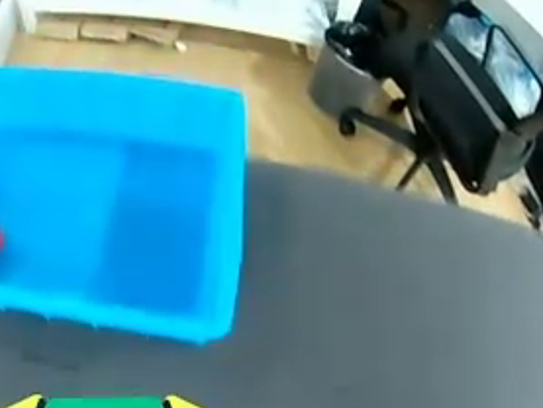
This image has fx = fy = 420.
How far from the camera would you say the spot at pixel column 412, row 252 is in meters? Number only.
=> 0.35
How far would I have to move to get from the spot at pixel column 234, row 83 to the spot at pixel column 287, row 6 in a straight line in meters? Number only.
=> 0.33
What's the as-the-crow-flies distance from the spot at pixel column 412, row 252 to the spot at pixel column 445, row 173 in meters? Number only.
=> 0.97
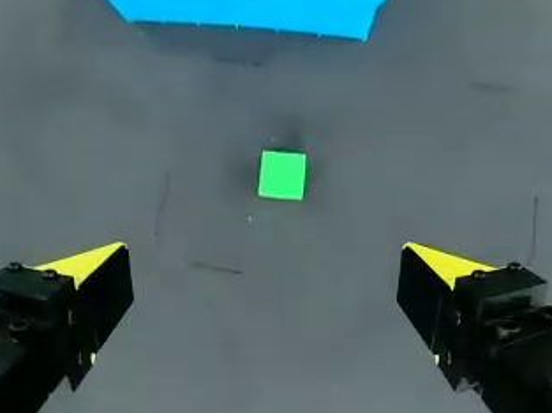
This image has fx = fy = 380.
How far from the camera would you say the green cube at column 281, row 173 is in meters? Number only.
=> 0.24
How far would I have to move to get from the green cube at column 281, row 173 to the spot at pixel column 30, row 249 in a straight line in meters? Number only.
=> 0.24
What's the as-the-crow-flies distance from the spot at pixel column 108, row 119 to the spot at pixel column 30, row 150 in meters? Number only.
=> 0.09
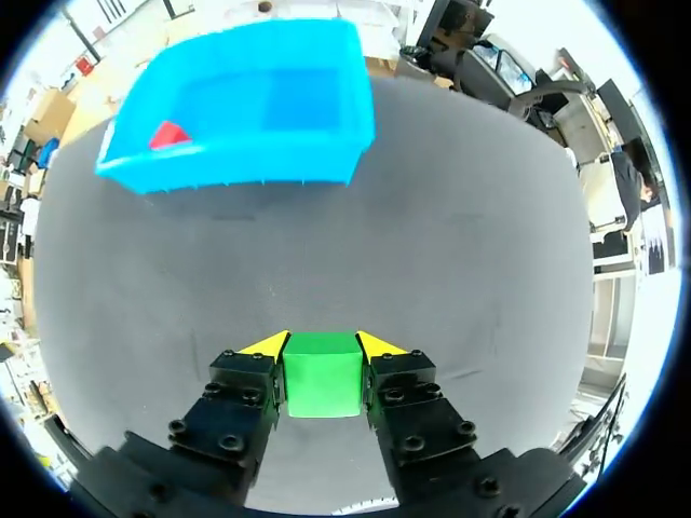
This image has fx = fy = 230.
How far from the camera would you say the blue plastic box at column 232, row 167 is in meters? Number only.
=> 0.15
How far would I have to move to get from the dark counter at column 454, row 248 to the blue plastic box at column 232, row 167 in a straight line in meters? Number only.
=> 0.19
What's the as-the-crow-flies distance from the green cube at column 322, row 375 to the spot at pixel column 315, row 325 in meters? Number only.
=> 0.08
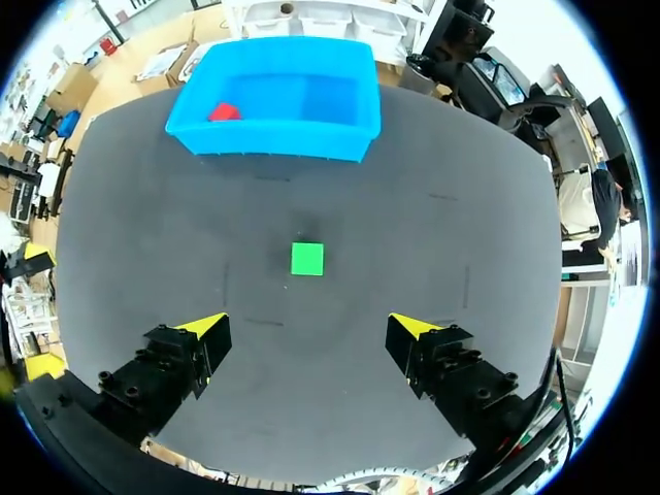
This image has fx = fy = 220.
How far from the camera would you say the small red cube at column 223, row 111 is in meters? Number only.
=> 0.21
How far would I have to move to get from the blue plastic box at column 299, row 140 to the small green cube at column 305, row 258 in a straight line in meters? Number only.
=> 0.12
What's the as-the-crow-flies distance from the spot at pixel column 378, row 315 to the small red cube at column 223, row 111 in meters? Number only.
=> 0.30
